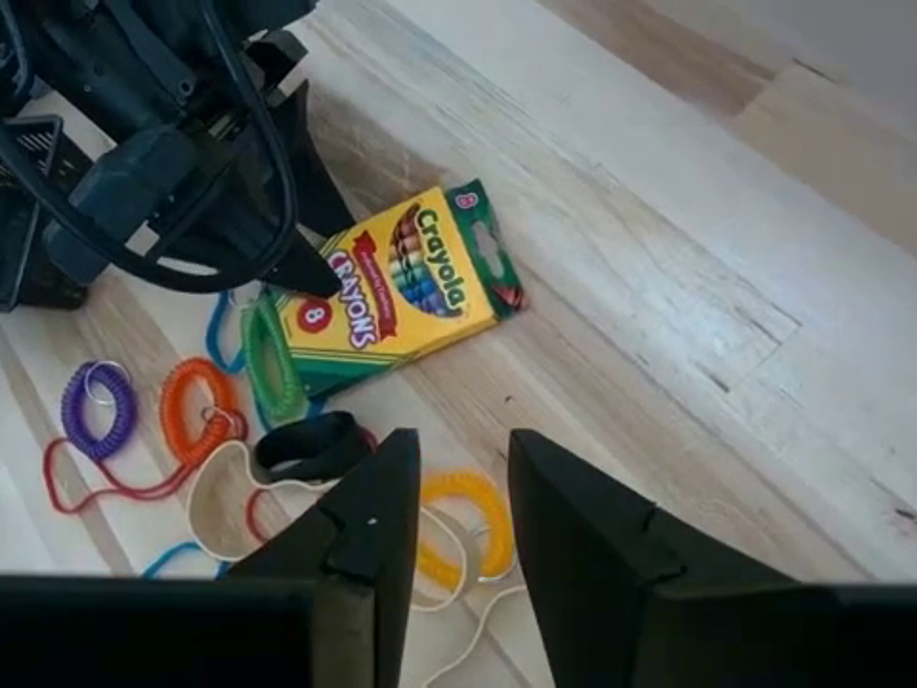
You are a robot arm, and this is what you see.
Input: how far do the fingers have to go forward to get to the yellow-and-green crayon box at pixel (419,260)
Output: 18.7 cm.
